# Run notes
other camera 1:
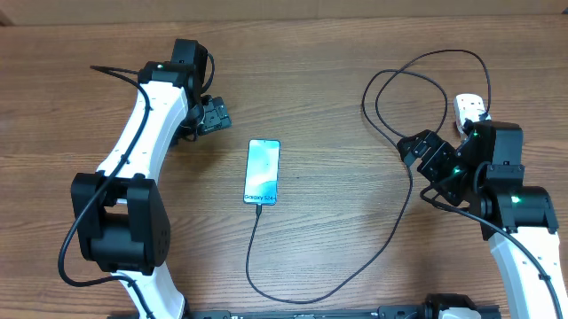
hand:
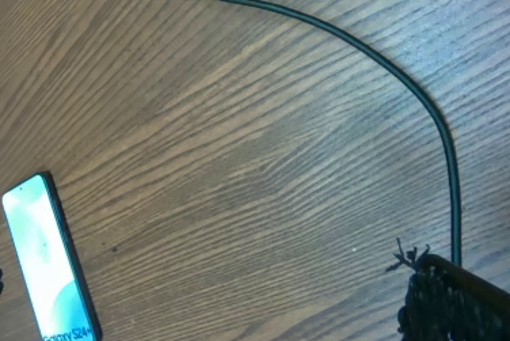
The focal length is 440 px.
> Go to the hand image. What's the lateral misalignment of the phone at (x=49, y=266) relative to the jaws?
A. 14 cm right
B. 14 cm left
B. 14 cm left
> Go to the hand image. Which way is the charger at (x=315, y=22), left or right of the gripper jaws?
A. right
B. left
A. right
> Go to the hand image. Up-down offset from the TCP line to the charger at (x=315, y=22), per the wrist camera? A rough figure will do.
1 cm up
